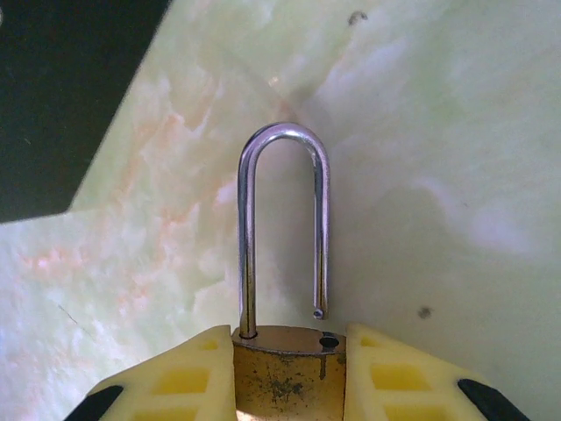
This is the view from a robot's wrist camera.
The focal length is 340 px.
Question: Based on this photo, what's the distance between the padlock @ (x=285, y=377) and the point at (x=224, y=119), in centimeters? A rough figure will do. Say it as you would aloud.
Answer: Eight centimetres.

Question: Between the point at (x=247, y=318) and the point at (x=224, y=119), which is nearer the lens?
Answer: The point at (x=247, y=318).

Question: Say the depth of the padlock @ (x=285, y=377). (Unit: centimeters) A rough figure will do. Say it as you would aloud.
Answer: Eight centimetres.

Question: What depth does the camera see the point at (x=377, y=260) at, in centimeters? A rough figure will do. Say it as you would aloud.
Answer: Nine centimetres.

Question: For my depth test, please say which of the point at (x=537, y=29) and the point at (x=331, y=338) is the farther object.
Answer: The point at (x=331, y=338).

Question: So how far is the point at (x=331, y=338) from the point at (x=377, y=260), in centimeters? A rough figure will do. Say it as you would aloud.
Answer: Two centimetres.

